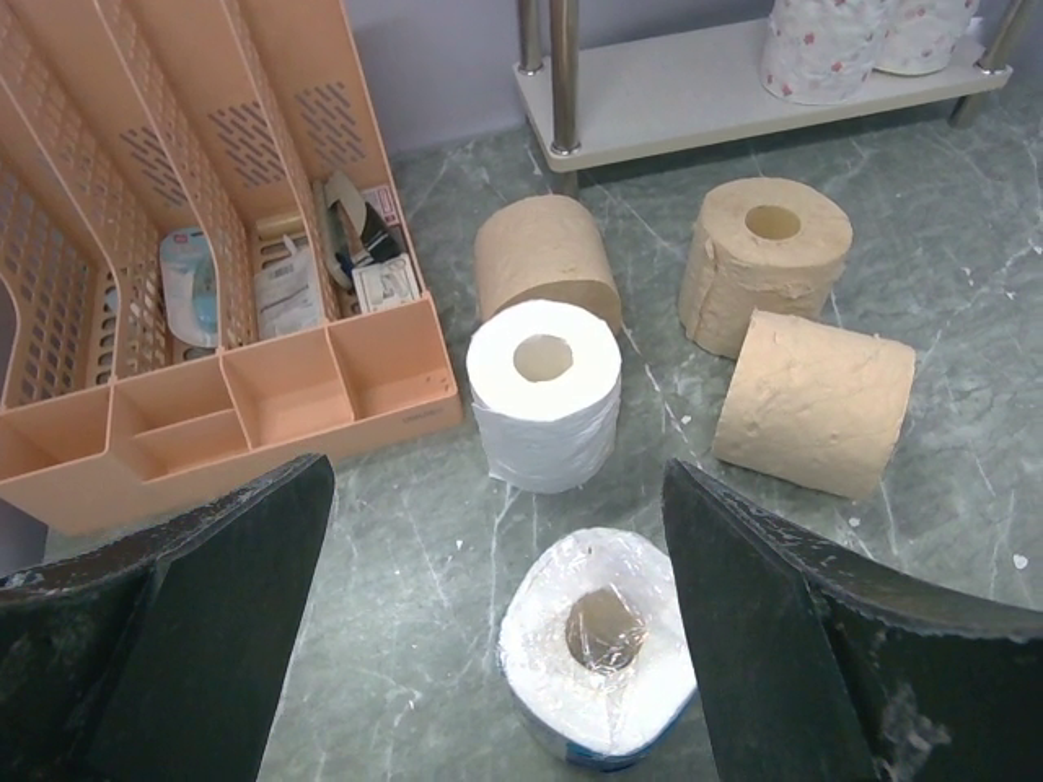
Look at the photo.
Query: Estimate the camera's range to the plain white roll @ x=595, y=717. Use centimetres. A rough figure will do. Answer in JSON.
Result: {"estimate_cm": 30}
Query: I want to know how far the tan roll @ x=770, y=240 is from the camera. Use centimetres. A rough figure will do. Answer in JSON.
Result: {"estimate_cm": 48}
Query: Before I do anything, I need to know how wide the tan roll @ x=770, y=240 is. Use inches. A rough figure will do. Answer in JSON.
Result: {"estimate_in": 4}
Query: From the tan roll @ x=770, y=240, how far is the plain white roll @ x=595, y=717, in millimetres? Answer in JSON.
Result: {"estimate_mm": 358}
